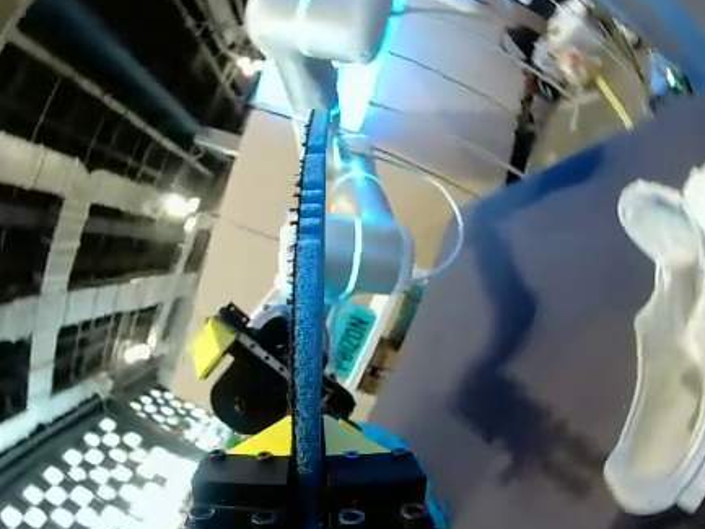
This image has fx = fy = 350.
What's the z-distance of the point at (x=585, y=178) from the camera?

1.5ft.

What's the z-distance of the point at (x=139, y=292) from the camera?

18.2ft.

What's the z-distance of the point at (x=171, y=90) from the camera?

14.8ft.

What's the z-distance of the point at (x=241, y=67) from the camera?

19.5ft.

What's the z-distance of the point at (x=192, y=36) from the camera?

14.2ft.

